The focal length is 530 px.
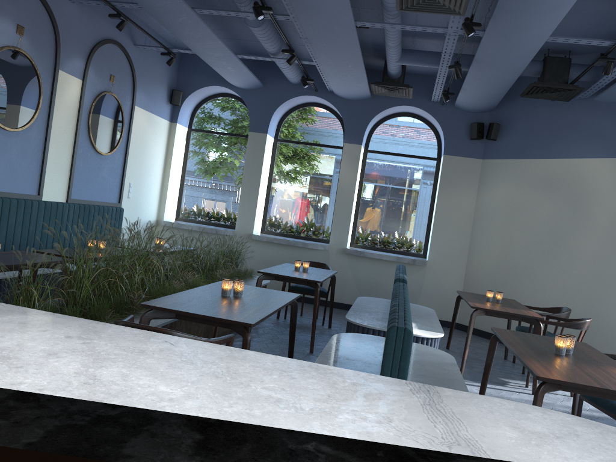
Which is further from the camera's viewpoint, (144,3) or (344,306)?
(344,306)

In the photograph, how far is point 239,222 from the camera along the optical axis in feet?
29.4

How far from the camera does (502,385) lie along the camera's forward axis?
17.6 ft

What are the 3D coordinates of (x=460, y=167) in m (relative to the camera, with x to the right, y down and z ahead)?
(2.39, -0.99, 8.35)

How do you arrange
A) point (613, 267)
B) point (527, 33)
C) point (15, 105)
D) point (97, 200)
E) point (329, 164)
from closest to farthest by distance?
point (527, 33) < point (15, 105) < point (613, 267) < point (97, 200) < point (329, 164)

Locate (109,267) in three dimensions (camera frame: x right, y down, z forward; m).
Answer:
(-1.41, 0.26, 3.80)

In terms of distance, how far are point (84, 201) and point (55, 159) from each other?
2.65ft

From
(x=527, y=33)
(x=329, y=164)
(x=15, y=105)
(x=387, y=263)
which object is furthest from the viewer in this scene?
(x=329, y=164)

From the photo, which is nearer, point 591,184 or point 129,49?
point 591,184

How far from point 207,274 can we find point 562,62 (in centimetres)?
508

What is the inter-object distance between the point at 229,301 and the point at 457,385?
1603 millimetres

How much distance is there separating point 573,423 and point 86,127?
698 cm

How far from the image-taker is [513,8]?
4.52 m

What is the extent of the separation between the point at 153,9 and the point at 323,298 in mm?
4964

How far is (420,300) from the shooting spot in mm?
8456

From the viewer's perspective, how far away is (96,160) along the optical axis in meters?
7.18

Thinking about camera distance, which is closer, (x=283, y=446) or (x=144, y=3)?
(x=283, y=446)

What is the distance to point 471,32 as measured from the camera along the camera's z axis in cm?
490

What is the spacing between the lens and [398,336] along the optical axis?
8.22 feet

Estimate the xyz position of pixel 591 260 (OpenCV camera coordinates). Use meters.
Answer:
(3.60, 0.37, 6.78)

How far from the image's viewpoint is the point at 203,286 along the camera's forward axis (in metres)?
4.10

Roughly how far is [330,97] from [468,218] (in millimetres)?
2939

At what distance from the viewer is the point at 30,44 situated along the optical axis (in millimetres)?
5677
